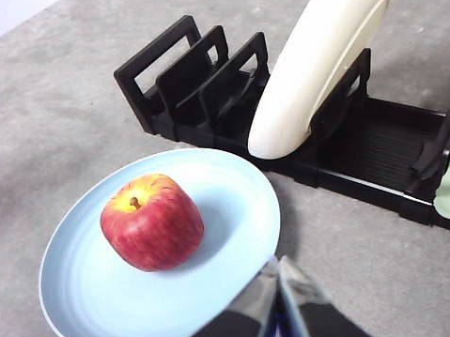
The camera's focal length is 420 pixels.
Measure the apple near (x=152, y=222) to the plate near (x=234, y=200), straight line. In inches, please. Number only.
3.7
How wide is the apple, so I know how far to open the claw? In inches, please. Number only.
2.9
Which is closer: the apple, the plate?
apple
